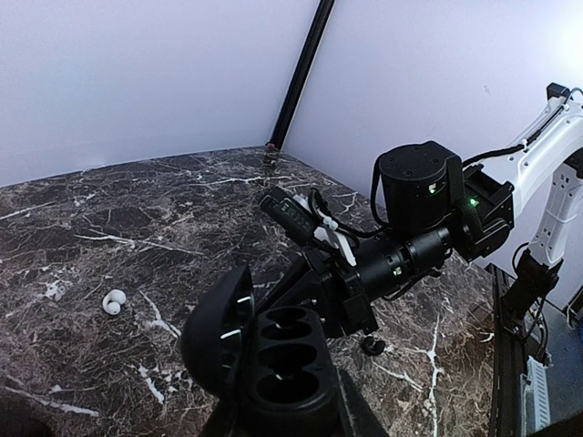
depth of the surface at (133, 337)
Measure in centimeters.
25.1 centimeters
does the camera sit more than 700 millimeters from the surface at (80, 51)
no
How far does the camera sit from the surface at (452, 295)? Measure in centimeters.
49.7 centimeters
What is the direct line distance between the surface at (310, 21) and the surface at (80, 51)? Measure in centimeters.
65.0 centimeters
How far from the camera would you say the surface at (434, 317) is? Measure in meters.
0.426 meters
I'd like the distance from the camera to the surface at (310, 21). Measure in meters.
0.779 meters
